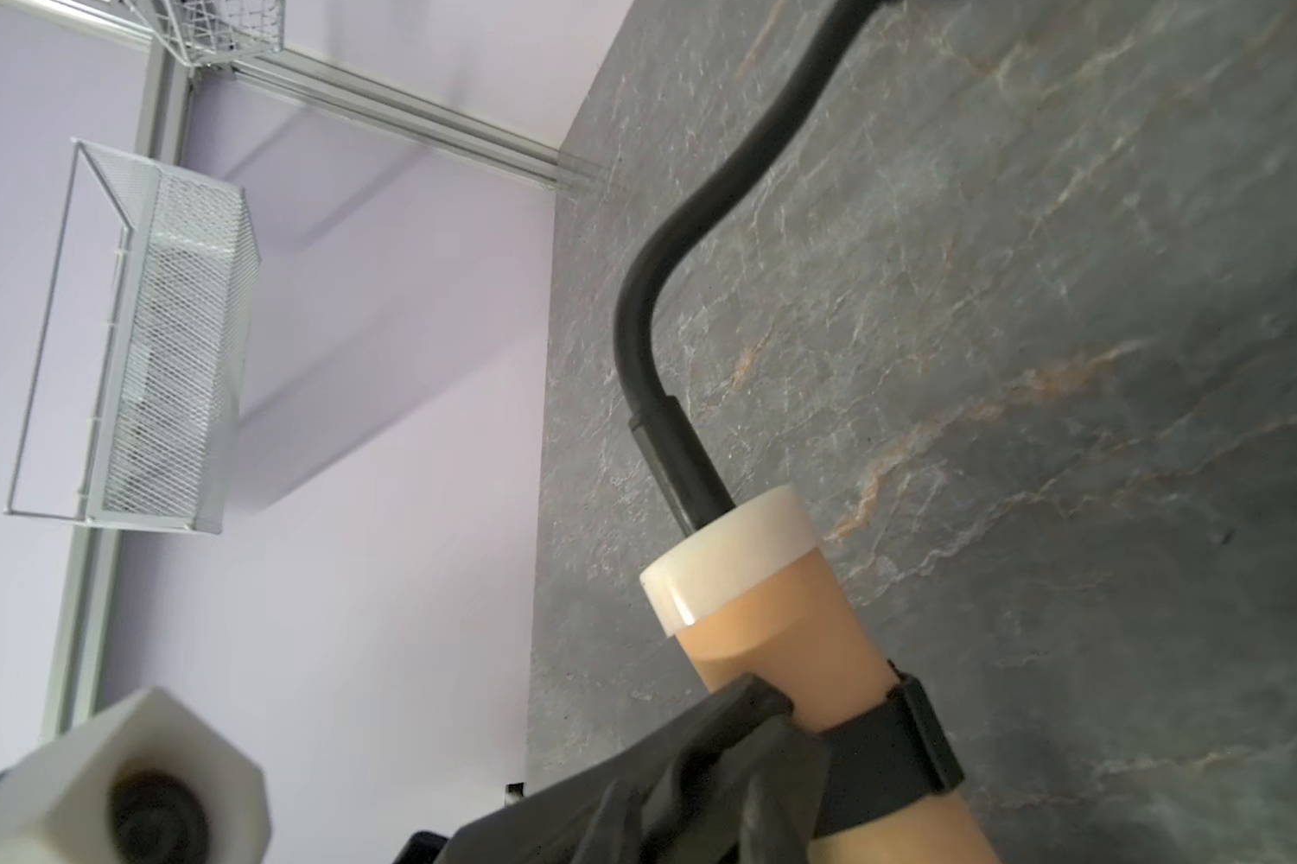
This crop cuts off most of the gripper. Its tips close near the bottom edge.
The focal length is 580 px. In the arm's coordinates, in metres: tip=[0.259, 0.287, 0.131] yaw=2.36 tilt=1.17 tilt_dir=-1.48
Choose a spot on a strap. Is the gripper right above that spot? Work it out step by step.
Strap: at (891, 752)
Going straight down, the gripper lands at: (714, 810)
Gap right in the picture ≈ 0.005 m
Gap up in the picture ≈ 0.006 m
Picture right, in the arm's axes = (cos(yaw), sin(yaw)) = (cos(2.36), sin(2.36)) = (-0.710, 0.704)
Picture up, in the arm's axes = (-sin(yaw), cos(yaw)) = (-0.704, -0.710)
Move = gap right · picture right + gap up · picture up = 0.005 · (-0.710, 0.704) + 0.006 · (-0.704, -0.710) = (-0.008, -0.001) m
New position = tip + move = (0.259, 0.287) + (-0.008, -0.001) = (0.251, 0.286) m
Distance to move = √((-0.008)² + (-0.001)²) = 0.008 m
Lined up (within 0.02 m)? 0.008 < 0.02, so yes
